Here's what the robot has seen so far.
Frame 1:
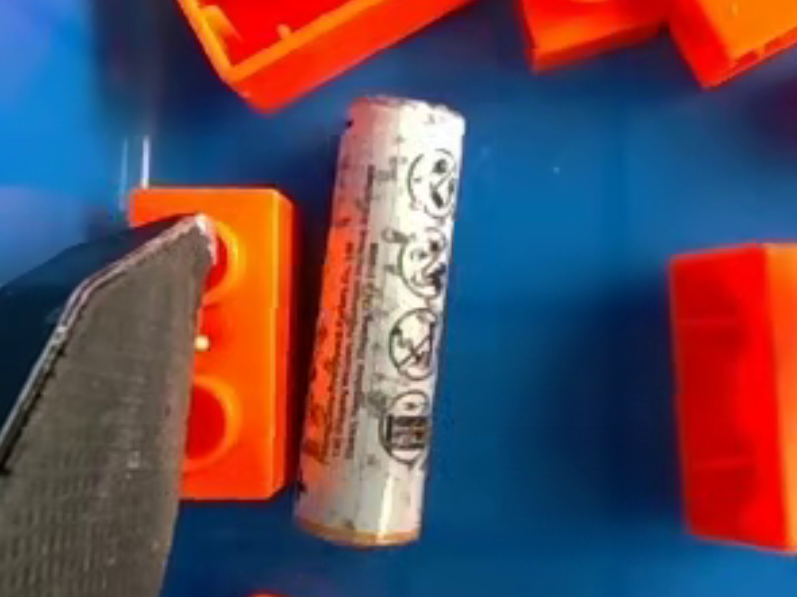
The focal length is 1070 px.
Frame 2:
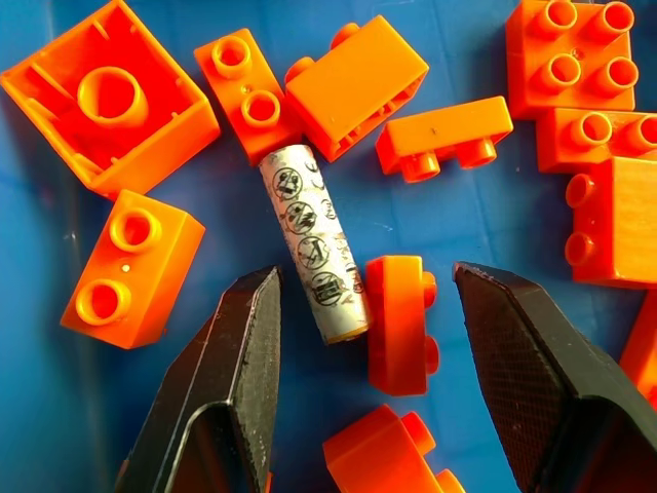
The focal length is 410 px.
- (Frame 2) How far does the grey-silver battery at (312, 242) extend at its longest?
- about 2 inches
